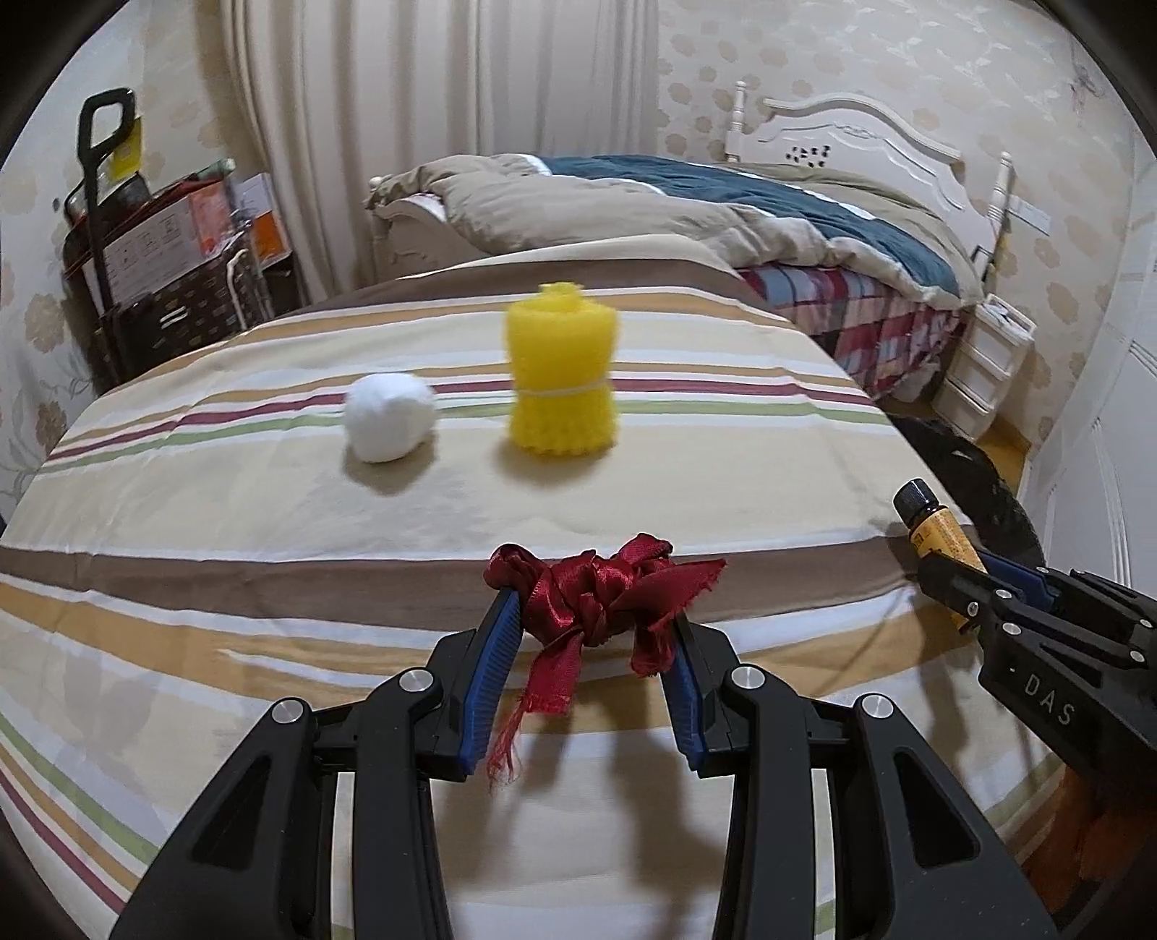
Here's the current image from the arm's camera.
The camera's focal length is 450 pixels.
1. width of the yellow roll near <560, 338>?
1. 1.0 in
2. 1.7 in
2.
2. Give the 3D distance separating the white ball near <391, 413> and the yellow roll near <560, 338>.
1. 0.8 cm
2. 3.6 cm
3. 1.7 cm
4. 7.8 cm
4.
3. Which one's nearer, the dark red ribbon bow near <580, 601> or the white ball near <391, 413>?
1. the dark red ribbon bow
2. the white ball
1.
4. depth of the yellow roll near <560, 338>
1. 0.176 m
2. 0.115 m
1.
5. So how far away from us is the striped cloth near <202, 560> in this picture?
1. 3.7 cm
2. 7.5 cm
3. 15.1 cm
3.
